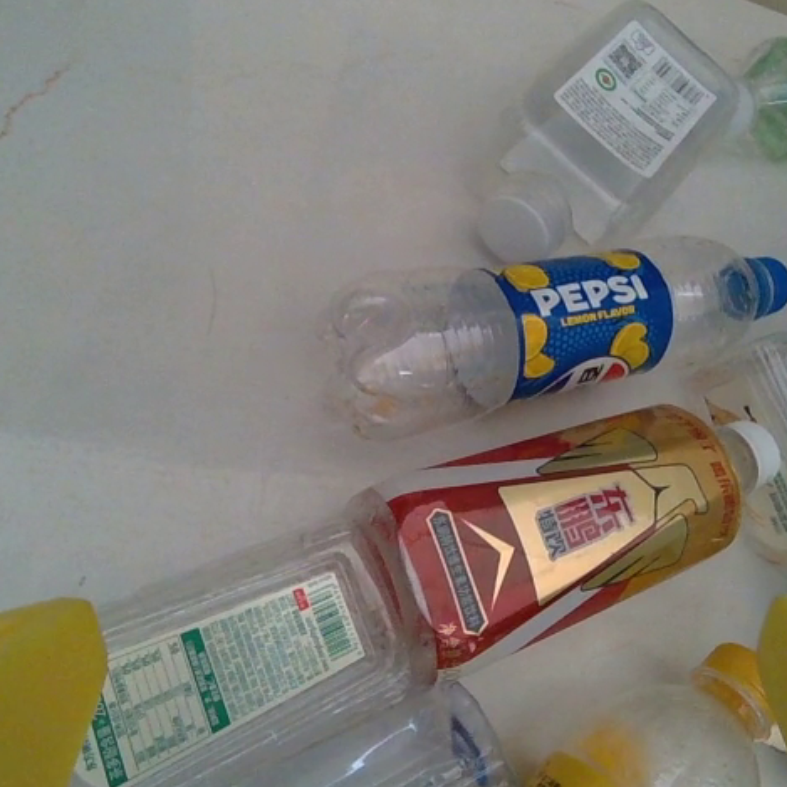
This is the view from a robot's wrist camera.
(1) To get the green-printed label at pixel (227, 663) straight ahead of the gripper, up or down in its camera view? Format: JSON
Solution: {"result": "down"}
(2) In this picture, the green-printed label at pixel (227, 663) is left of the gripper or right? Format: JSON
Solution: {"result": "left"}
(3) What is the lateral distance, with direction, from the gripper tips to the blue Pepsi bottle at pixel (554, 328), in centimeters? Format: JSON Count right as positive.
Solution: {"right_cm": 4.8}
(4) Determine the axial distance between the fingertips and the green-printed label at pixel (227, 663). [centimeters] Format: JSON
Solution: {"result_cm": 5.8}
